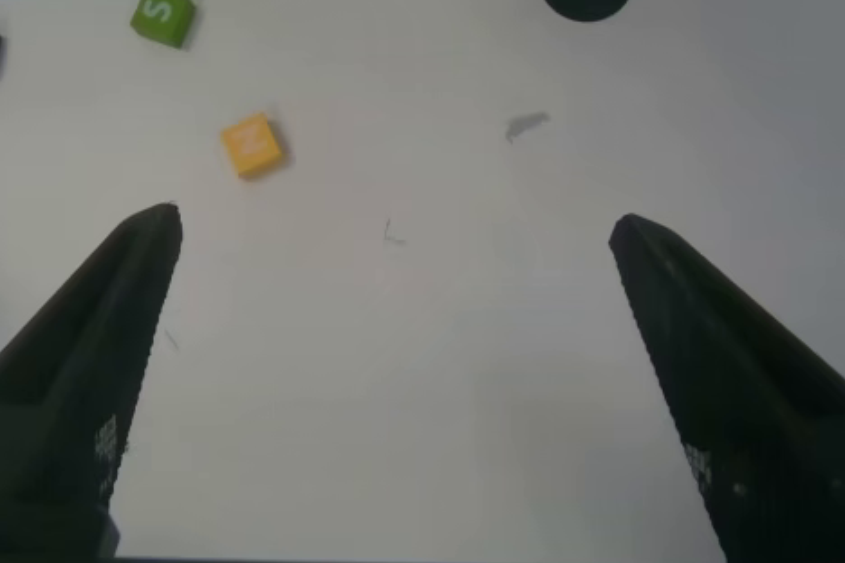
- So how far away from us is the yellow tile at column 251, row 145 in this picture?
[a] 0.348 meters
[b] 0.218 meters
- a
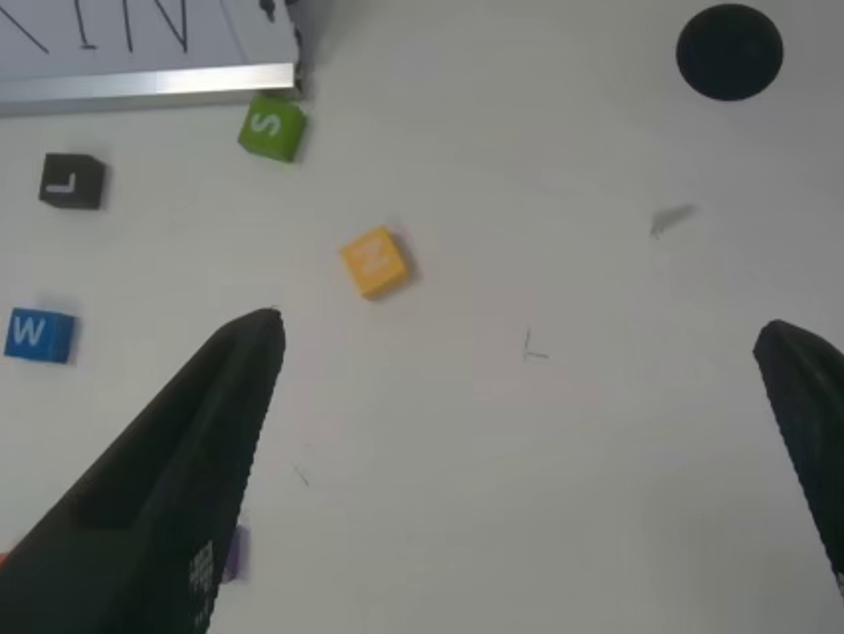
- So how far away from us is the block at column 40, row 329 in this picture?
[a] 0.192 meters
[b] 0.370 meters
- b
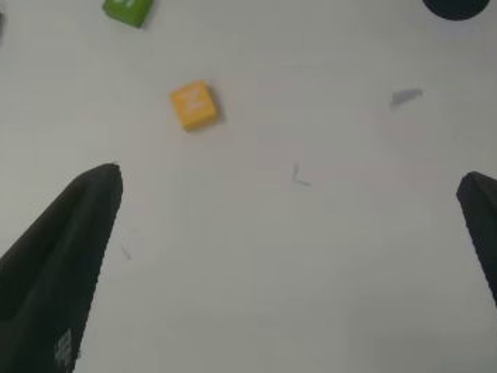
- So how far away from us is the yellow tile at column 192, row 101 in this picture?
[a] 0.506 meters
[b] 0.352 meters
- b
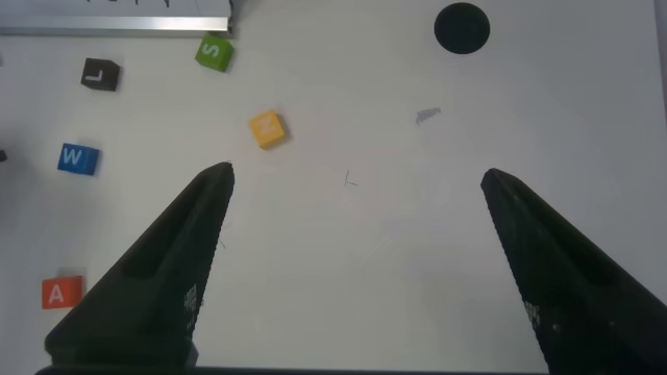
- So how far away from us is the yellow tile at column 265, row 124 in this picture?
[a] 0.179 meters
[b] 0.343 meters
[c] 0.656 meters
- b
